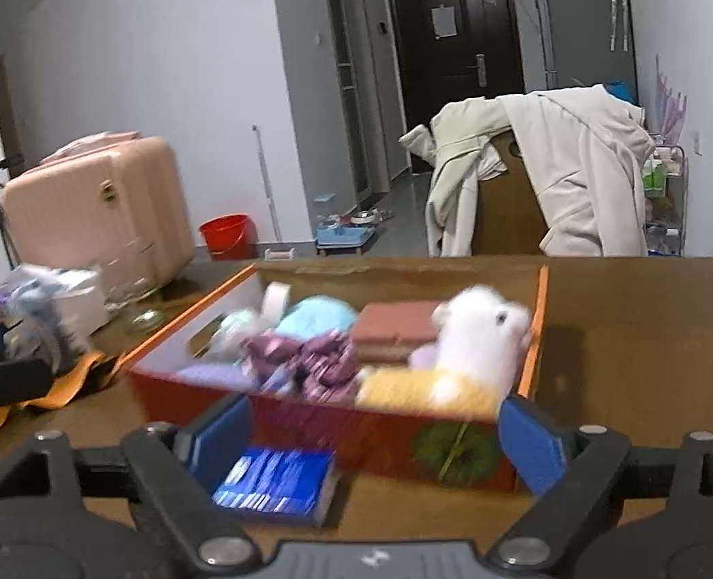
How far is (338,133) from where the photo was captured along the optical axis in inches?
135.67

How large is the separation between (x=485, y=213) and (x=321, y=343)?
0.84 m

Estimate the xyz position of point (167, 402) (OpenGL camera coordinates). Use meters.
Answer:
(-0.157, -0.094, -0.394)

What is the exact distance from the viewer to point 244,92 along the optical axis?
2.82m

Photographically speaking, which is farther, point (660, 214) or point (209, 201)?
point (209, 201)

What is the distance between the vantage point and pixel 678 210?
1786 mm

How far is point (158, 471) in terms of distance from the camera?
0.08 metres

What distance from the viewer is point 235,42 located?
8.849 feet

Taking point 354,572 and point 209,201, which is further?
point 209,201

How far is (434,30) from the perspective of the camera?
4.27 meters

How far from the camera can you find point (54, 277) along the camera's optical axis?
621mm

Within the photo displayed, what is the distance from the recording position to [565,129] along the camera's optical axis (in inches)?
40.82

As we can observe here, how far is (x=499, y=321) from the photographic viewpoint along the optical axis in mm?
330

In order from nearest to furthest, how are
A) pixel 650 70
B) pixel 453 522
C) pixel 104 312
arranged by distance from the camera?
pixel 453 522, pixel 104 312, pixel 650 70

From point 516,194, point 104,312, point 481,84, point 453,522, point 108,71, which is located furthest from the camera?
point 481,84

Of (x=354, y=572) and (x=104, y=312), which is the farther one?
(x=104, y=312)

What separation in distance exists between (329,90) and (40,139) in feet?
8.08

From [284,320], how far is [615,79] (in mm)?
2841

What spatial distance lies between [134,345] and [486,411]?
0.49m

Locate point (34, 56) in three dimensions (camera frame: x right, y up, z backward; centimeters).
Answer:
(-263.5, 187.1, -317.9)

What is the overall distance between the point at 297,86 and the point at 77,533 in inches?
122.15

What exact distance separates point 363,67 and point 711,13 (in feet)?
10.50

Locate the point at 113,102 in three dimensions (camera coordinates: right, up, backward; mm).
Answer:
(-1737, 1317, -3131)
